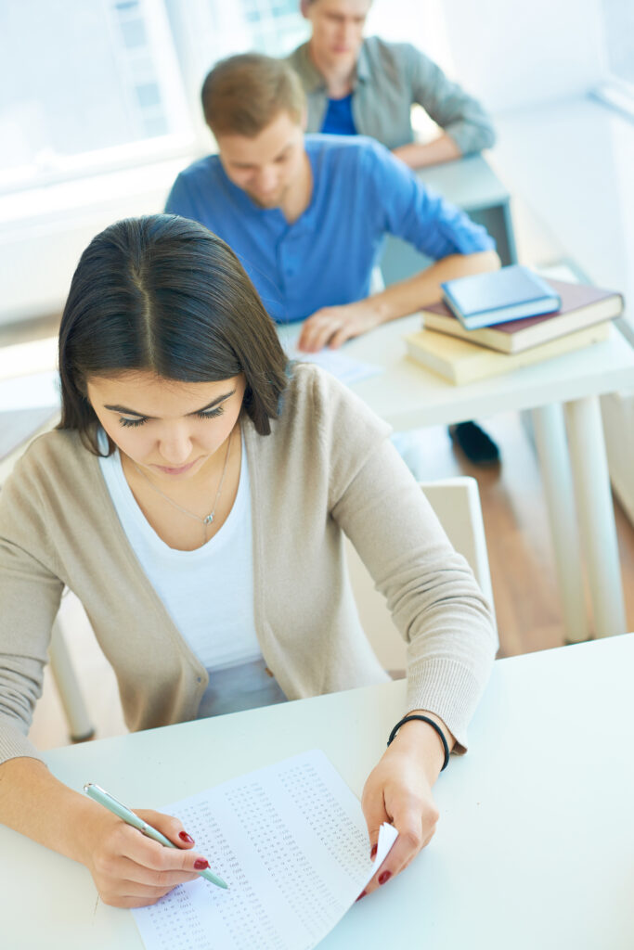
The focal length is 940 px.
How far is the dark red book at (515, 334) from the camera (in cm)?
164.7
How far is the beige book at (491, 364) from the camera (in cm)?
166.7
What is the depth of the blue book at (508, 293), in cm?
165.7
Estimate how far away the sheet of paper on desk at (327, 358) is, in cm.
183.7
